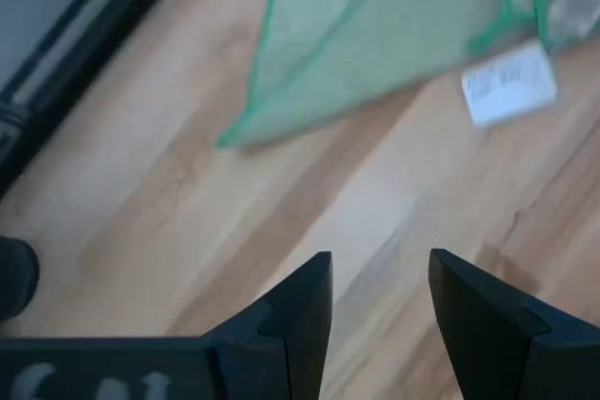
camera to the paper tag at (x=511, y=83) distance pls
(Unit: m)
About 0.228 m from the camera.
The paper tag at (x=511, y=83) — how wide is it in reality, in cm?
The paper tag at (x=511, y=83): about 5.5 cm.
